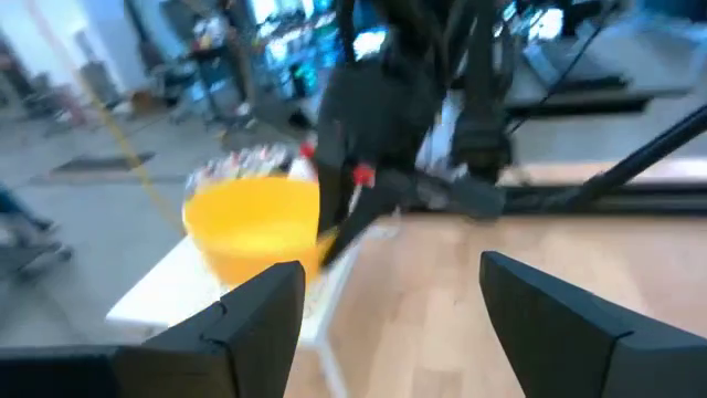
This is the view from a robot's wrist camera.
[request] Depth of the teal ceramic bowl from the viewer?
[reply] There isn't a teal ceramic bowl in this view.
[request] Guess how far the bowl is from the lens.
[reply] Somewhere near 0.31 m.
